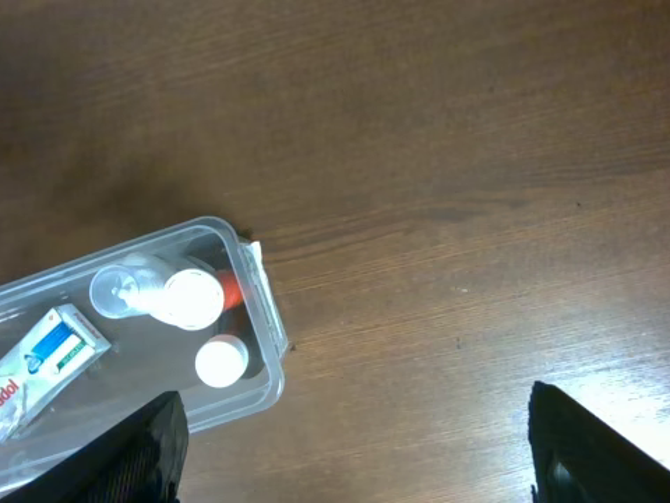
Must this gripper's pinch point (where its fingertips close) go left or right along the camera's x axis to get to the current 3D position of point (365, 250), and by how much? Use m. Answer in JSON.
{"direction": "right", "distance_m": 0.025}

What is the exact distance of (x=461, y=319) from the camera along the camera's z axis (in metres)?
0.385

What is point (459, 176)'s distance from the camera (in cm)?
38.3

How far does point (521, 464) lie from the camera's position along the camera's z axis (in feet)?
1.260

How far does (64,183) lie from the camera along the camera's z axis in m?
0.407

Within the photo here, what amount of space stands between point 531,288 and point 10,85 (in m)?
0.495

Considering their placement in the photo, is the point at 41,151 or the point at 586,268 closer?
the point at 586,268

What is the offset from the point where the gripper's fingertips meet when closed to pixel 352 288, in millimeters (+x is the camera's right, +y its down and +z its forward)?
(14, -3, 295)

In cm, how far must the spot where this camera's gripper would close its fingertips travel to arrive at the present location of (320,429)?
32.4

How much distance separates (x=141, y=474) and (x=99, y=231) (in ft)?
1.236

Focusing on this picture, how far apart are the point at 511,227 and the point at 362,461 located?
0.785ft

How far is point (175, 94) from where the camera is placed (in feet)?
1.308

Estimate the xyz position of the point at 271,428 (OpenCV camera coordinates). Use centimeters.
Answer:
(-5.6, 15.5, 39.8)

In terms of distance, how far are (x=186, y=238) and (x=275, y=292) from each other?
112mm

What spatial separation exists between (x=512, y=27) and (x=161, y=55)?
0.305m

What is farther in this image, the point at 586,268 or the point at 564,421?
the point at 586,268

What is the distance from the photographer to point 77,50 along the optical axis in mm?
404

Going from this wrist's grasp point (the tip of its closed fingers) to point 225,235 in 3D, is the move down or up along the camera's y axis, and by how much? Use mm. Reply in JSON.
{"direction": "up", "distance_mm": 45}

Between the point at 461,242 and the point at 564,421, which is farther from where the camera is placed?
the point at 461,242

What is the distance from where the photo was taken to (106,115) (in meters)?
0.403

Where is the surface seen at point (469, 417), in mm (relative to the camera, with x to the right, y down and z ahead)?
(116, 142, 386)

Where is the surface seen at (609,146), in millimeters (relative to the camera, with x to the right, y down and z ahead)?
(230, -88, 374)

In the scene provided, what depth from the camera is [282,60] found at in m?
0.392

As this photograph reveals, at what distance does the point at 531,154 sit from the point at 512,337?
15.5 cm

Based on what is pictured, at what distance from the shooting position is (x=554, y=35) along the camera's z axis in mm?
376
